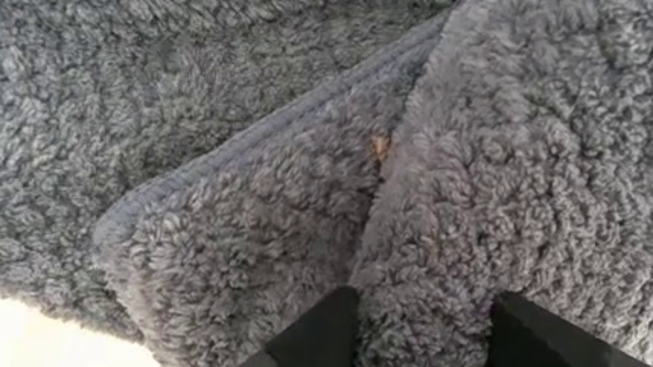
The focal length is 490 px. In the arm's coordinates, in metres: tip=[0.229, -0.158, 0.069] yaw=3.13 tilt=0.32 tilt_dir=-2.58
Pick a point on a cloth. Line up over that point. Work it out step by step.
Cloth: at (641, 75)
Going straight down, the gripper lands at: (425, 313)
Error right in the picture ≈ 0.042 m
Error up in the picture ≈ 0.050 m
Picture right, in the arm's axes = (cos(yaw), sin(yaw)) = (cos(3.13), sin(3.13)) = (-1.000, 0.012)
Picture up, in the arm's axes = (-sin(yaw), cos(yaw)) = (-0.012, -1.000)
Move = error right * picture right + error up * picture up = 0.042 * (-1.000, 0.012) + 0.050 * (-0.012, -1.000) = (-0.043, -0.049) m
Goal = tip + move = (0.229, -0.158) + (-0.043, -0.049) = (0.186, -0.207) m
Length of the move = sqrt((-0.043)^2 + (-0.049)^2) = 0.065 m
Lined up already (within 0.02 m)? 0.065 >= 0.02, so no
